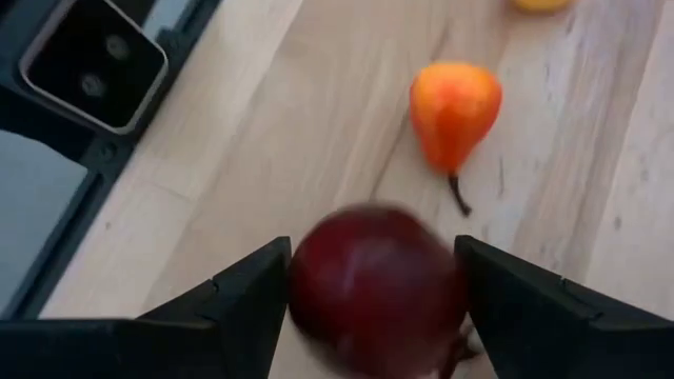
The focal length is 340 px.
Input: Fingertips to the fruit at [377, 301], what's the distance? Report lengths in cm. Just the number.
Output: 3.5
